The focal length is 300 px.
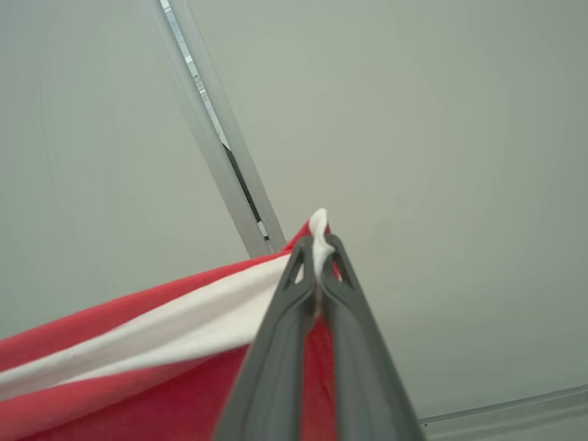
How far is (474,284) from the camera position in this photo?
531 millimetres

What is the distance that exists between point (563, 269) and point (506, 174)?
8.25 inches

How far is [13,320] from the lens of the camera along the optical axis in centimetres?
70.0

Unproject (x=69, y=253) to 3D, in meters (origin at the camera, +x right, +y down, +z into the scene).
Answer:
(-0.464, 0.069, 0.632)

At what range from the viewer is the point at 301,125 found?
1.621ft

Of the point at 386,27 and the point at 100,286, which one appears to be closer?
the point at 386,27

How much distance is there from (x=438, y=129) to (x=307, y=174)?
0.727 feet

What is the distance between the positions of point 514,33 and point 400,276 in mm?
417

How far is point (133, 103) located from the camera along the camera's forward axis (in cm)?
53.2

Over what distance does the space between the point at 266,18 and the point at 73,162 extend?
0.44m

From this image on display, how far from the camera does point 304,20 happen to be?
0.45 m

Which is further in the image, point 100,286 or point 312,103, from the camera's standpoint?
point 100,286

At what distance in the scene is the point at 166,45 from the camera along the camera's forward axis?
1.622 feet

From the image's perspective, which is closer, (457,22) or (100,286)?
(457,22)

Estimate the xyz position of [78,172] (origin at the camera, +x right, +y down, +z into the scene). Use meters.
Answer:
(-0.410, -0.092, 0.582)

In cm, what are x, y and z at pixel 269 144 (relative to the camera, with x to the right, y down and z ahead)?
(-4.2, -12.8, 51.0)

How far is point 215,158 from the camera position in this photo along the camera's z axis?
1.754 feet

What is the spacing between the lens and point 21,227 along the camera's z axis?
2.069 ft

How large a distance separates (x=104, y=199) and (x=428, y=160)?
0.60 m

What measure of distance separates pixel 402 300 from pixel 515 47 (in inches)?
17.51

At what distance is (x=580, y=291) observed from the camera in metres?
0.50
